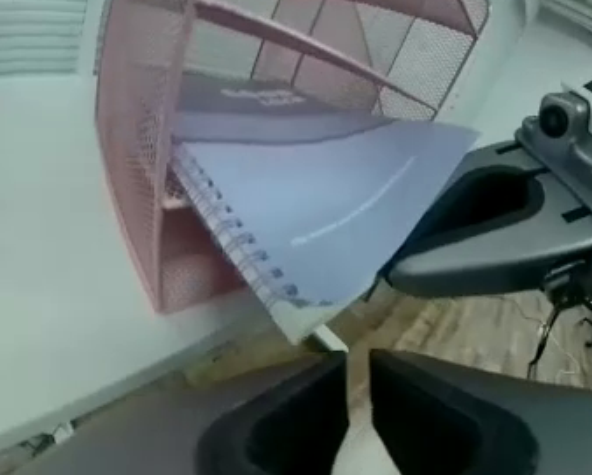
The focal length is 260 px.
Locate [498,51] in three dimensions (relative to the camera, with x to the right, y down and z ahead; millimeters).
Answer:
(1692, -1631, 1543)

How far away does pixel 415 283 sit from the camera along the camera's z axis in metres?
0.110

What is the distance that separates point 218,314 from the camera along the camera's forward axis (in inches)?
6.80

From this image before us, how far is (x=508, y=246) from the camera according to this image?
0.294 feet

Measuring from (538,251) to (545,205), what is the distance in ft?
0.090

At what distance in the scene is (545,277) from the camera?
0.272ft

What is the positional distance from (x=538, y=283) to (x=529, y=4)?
312.3 centimetres

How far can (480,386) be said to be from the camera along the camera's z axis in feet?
0.209

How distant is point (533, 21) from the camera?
1519mm

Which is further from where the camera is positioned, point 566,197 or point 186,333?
point 186,333

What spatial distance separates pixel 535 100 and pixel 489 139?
25.66 inches

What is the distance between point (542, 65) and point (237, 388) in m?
3.412

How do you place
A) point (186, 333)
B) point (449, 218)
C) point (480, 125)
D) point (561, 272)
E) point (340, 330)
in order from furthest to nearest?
point (480, 125) > point (340, 330) > point (186, 333) > point (449, 218) > point (561, 272)

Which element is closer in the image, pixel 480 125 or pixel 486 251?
pixel 486 251

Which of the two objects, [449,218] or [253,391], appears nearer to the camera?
[253,391]

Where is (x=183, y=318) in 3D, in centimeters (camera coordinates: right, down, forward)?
(-7.1, 5.0, 16.3)

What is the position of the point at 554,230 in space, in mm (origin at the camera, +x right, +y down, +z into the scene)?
(109, -1, 80)

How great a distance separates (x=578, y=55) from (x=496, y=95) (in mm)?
1033

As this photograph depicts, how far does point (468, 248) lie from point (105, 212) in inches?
10.11

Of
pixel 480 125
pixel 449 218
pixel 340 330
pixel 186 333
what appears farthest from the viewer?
pixel 480 125

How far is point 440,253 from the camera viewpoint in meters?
0.106

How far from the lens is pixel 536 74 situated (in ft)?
5.560

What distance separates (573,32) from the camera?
1278mm
